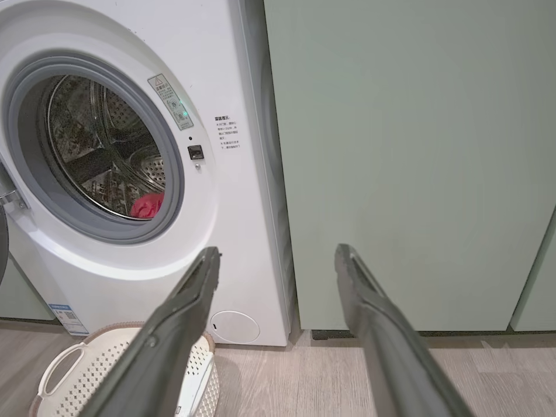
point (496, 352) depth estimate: 23.6 inches.
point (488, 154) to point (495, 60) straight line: 4.8 inches.
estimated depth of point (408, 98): 14.6 inches.
